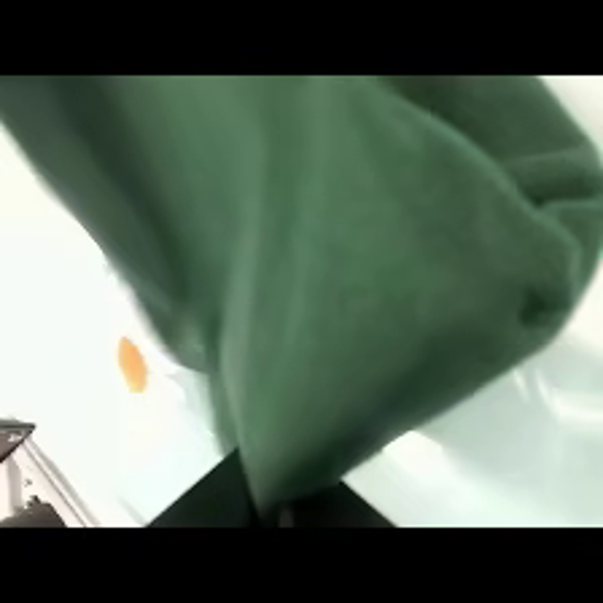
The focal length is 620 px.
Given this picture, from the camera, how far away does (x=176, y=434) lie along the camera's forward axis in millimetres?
395

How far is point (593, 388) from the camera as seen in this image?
0.17m

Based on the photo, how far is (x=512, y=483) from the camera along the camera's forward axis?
0.650 ft

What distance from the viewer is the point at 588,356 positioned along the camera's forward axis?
16.9 cm

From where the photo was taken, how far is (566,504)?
18.5 centimetres

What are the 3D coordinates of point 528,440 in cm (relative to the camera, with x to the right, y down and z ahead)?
(8.2, 3.2, 19.0)

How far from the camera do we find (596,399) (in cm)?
17.0

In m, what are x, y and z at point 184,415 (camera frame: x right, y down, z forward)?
(-0.048, 0.050, 0.380)

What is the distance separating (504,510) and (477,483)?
0.038 ft

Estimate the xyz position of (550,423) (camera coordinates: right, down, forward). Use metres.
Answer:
(0.085, 0.026, 0.183)

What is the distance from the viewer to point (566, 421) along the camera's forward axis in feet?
0.59

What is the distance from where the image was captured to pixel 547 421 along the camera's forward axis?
0.18 metres

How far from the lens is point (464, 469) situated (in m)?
0.21

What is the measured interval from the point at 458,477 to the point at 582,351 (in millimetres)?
66
